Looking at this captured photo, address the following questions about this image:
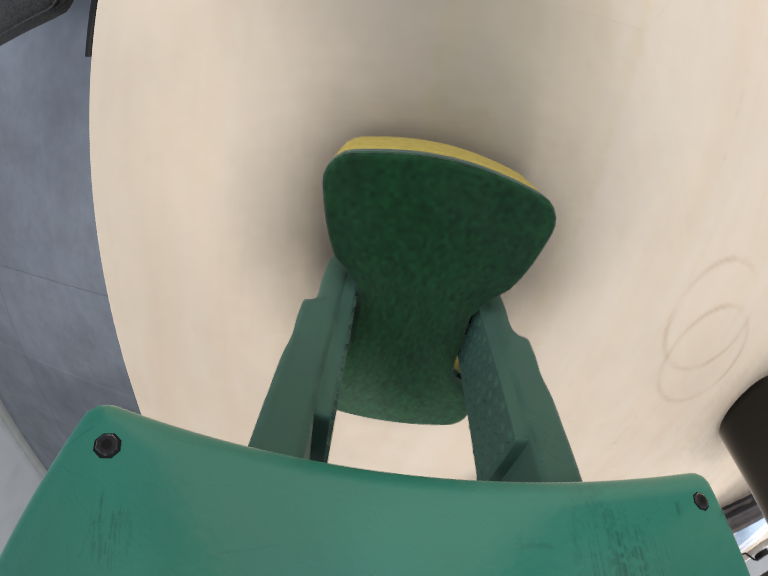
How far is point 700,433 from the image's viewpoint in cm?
20.1

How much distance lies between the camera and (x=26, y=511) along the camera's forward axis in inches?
1.02

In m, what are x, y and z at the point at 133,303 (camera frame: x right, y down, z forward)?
(-0.121, 0.007, 0.157)

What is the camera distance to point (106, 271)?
14.9 centimetres

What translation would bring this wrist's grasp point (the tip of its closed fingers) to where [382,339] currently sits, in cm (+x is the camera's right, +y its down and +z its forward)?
(-1.0, 2.0, -2.7)

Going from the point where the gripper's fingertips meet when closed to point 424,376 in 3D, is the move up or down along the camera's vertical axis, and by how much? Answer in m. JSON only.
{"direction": "down", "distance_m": 0.034}

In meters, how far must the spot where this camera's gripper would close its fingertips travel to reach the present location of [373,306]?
0.036

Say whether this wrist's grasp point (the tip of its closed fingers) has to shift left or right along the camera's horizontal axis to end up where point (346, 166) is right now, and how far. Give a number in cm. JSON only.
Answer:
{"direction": "left", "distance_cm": 1.9}

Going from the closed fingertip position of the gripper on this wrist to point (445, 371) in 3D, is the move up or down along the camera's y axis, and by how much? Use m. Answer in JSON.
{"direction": "down", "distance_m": 0.032}

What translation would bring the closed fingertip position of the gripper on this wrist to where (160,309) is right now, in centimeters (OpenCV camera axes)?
(-11.4, 1.4, 1.2)

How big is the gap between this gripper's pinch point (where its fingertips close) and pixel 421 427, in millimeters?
88

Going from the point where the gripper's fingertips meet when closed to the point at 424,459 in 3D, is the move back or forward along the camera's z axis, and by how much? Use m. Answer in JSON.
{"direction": "forward", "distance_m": 0.058}

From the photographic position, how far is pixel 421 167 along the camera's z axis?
0.303 feet

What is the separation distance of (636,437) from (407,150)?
0.229 meters

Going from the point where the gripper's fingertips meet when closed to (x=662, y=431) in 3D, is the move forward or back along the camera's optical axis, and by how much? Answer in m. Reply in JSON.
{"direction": "forward", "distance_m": 0.050}

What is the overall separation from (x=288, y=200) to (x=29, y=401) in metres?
2.473

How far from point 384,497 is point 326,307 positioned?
6.0cm

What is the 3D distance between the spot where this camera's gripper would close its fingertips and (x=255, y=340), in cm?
7.5

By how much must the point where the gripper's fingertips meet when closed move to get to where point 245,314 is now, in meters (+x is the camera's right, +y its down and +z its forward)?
(-0.069, 0.015, 0.011)

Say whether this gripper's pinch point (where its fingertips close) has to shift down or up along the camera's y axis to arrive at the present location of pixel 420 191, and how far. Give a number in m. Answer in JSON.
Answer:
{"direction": "up", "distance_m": 0.021}
